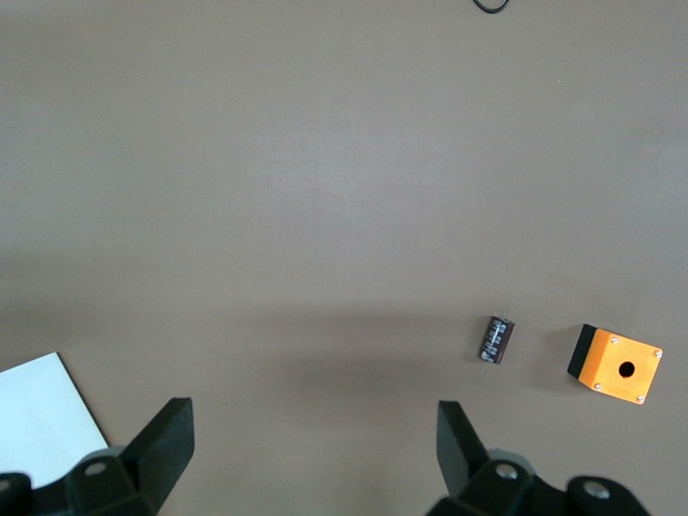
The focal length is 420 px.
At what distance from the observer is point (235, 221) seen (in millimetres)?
589

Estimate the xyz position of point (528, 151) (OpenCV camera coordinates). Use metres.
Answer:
(0.252, -0.151, 0.575)

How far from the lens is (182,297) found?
59.8 cm

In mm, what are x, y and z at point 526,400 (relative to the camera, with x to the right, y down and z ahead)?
(261, 205, 602)

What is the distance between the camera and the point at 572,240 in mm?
583

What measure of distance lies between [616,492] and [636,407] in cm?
64.3

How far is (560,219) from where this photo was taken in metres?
0.58

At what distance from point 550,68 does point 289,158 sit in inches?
14.96

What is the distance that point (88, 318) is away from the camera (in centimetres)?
60.4

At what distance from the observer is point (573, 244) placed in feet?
1.91

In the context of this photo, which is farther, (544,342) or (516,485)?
(544,342)

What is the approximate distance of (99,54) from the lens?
574 millimetres

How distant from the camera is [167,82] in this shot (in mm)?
575

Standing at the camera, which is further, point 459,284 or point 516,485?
point 459,284

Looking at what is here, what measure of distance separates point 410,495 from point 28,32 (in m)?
0.86

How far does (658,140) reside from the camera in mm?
570

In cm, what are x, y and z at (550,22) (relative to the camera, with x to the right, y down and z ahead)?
(27.8, -32.4, 56.1)

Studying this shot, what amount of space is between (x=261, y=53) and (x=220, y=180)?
183mm

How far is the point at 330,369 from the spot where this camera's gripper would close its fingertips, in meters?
0.45

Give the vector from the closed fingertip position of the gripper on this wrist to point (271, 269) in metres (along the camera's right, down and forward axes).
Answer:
(-0.096, -0.046, 0.429)

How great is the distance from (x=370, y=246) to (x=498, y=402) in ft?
0.96

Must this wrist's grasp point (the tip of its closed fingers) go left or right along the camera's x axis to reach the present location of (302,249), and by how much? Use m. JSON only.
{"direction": "left", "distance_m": 0.052}

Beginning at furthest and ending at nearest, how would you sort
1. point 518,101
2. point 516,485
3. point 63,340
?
point 63,340
point 518,101
point 516,485

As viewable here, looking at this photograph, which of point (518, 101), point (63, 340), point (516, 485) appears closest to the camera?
point (516, 485)

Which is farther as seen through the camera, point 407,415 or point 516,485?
point 407,415

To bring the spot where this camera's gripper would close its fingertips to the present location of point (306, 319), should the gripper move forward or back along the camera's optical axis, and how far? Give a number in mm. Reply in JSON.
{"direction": "forward", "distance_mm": 434}

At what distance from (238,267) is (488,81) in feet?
1.43
